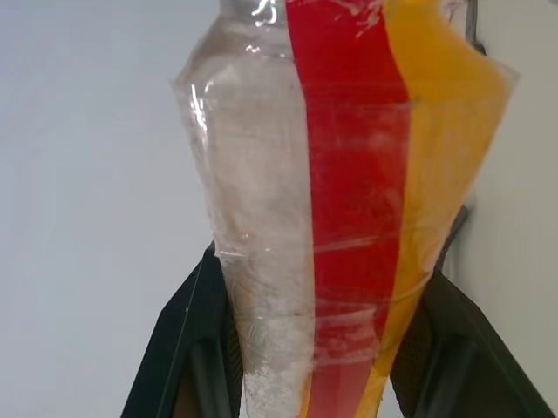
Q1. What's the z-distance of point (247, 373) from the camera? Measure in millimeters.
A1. 75 mm or so.

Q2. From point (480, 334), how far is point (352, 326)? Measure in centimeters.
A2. approx 2.3 cm

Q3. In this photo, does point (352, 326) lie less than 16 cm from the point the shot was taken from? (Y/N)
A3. Y.

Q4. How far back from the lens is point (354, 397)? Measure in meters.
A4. 0.074 m or so.

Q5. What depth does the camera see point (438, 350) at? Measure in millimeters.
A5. Roughly 63 mm.

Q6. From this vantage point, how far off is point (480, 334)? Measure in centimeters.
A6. It's about 6.3 cm away.

